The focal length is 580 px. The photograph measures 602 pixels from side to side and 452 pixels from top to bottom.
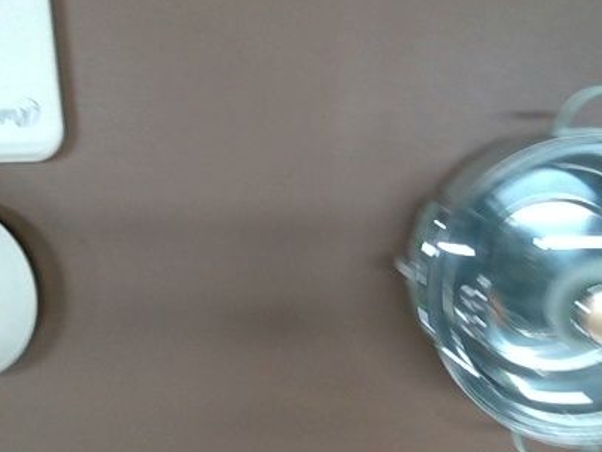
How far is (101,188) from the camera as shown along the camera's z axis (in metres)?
0.612

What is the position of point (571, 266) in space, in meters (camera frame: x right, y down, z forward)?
(0.194, 0.029, 0.397)

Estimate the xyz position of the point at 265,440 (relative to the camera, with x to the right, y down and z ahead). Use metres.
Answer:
(-0.038, 0.233, 0.616)

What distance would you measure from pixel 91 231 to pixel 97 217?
0.63 inches

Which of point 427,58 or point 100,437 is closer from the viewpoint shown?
point 427,58

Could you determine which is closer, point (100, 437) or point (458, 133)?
point (458, 133)

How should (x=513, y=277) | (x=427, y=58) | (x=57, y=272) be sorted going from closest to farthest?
(x=513, y=277)
(x=427, y=58)
(x=57, y=272)

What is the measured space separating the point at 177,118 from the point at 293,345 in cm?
25.8

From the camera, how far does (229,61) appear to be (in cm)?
57.2

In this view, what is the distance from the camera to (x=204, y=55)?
57.6 centimetres

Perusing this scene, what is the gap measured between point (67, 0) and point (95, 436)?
46.0cm

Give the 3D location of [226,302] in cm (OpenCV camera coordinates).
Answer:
(-7.6, 8.0, 60.4)

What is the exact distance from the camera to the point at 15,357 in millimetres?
635

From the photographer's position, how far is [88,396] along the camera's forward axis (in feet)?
2.118

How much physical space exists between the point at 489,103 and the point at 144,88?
1.103 ft

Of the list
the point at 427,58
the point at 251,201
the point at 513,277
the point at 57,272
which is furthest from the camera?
the point at 57,272

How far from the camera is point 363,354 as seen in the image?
1.922 feet

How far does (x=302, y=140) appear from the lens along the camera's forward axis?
1.869ft

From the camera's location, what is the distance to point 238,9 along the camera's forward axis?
0.565 m

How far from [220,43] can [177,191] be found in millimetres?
150

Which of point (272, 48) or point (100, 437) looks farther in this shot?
point (100, 437)

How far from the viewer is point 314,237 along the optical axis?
1.901 ft

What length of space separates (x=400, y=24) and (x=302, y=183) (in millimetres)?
176
